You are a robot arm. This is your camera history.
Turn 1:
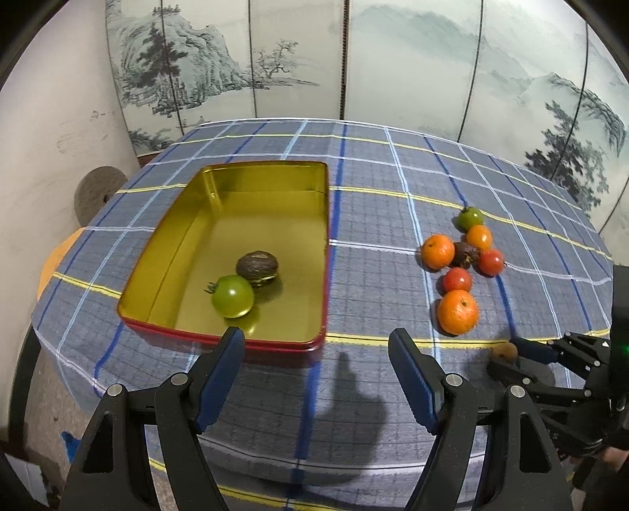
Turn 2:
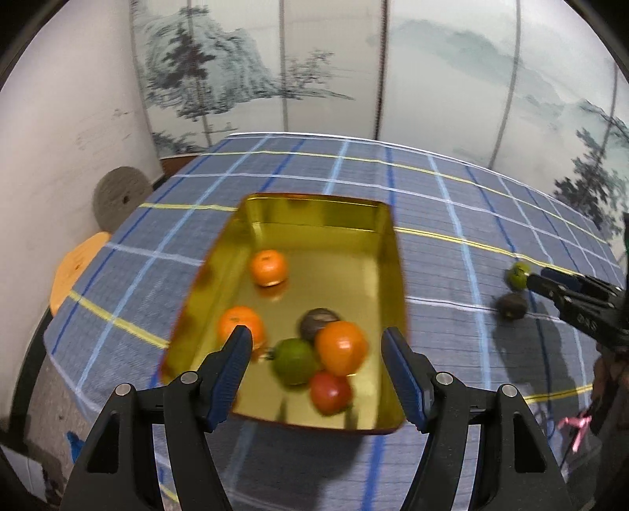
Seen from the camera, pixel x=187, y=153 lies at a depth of 127.9 cm.
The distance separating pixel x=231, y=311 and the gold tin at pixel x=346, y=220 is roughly 17.7 cm.
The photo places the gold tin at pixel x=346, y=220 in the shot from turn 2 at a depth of 29.4 cm.
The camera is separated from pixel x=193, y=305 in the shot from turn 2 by 18.8 cm.
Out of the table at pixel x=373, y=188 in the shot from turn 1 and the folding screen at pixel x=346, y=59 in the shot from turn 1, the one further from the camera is the folding screen.
